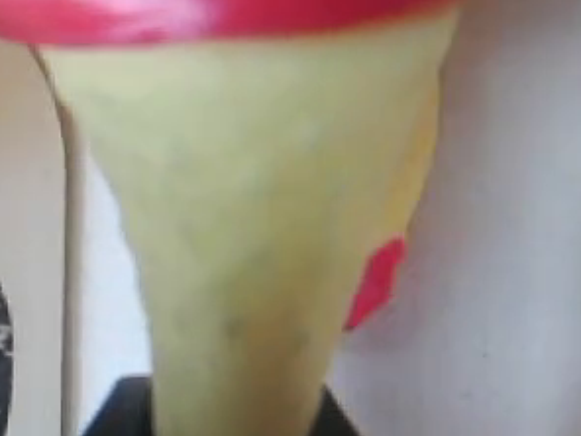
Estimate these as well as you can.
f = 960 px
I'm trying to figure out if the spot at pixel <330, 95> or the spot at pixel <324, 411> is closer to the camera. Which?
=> The spot at pixel <330, 95>.
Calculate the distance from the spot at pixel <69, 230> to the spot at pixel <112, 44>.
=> 0.172 metres.
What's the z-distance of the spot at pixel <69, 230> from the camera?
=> 0.238 metres.
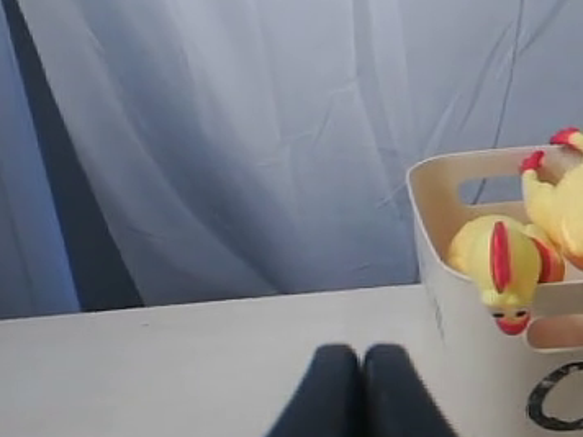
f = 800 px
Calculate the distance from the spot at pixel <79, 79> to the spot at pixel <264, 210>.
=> 0.263 metres.
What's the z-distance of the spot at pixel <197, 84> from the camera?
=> 0.903 metres.
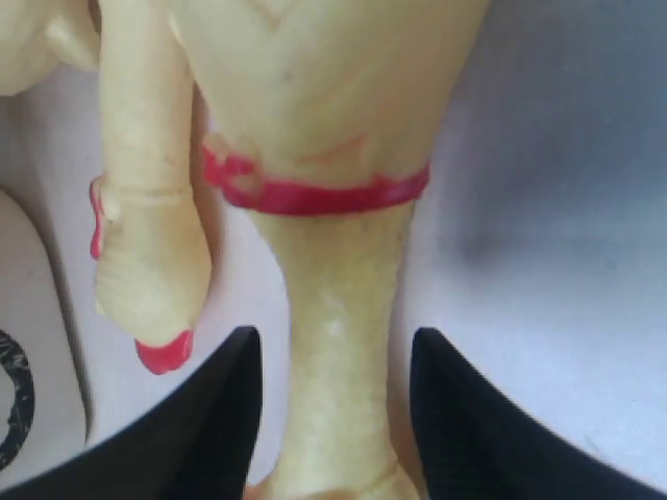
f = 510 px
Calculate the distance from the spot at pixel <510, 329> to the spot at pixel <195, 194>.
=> 0.114 metres.
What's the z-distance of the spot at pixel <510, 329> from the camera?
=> 0.142 metres.
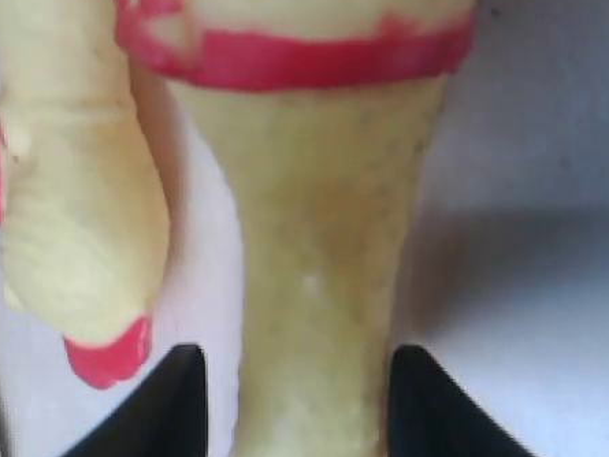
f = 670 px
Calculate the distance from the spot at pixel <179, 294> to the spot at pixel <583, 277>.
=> 0.097 metres.
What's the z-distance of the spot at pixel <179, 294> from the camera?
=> 0.173 metres.
